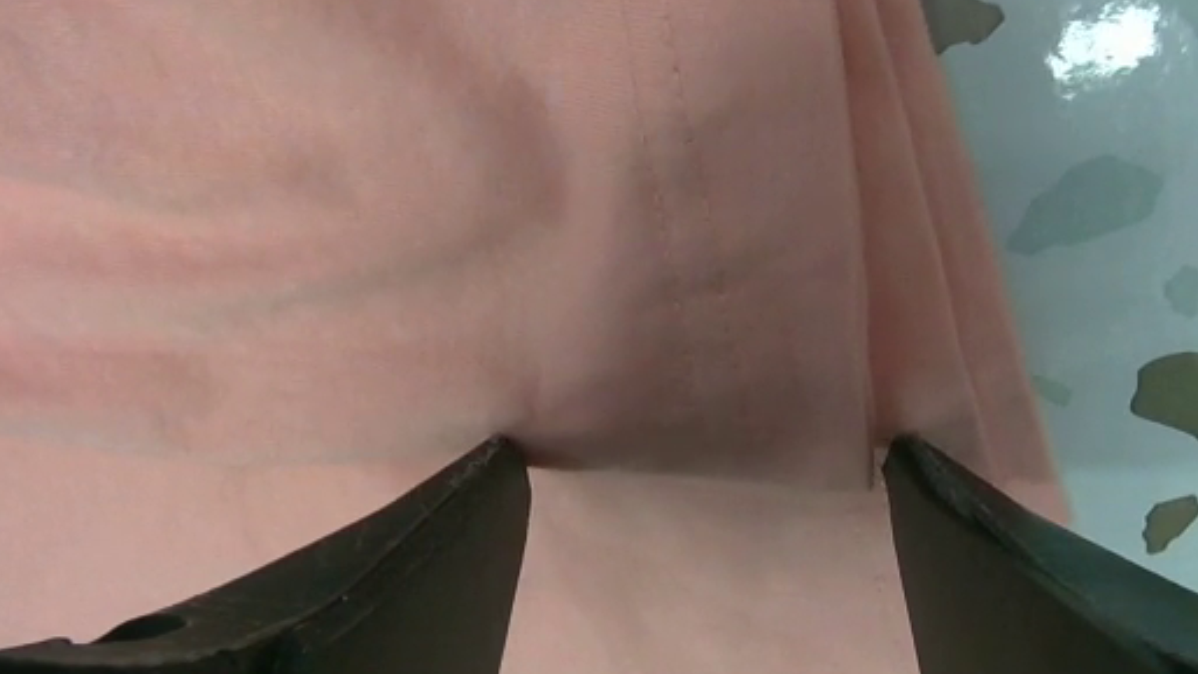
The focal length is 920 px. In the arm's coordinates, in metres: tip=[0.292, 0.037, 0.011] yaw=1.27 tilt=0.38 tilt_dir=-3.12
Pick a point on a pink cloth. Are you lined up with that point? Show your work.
Pink cloth: at (406, 115)
Where the gripper would land: (707, 448)
Offset right in the picture ≈ -0.043 m
Offset up in the picture ≈ 0.054 m
Picture right, in the arm's axes = (cos(yaw), sin(yaw)) = (cos(1.27), sin(1.27)) = (0.296, 0.955)
Picture up, in the arm's axes = (-sin(yaw), cos(yaw)) = (-0.955, 0.296)
Move = offset right × picture right + offset up × picture up = -0.043 × (0.296, 0.955) + 0.054 × (-0.955, 0.296) = (-0.064, -0.025) m
New position = tip + move = (0.292, 0.037) + (-0.064, -0.025) = (0.228, 0.012) m
Distance to move = √((-0.064)² + (-0.025)²) = 0.069 m
Lined up (within 0.02 m)? 0.069 ≥ 0.02, so no
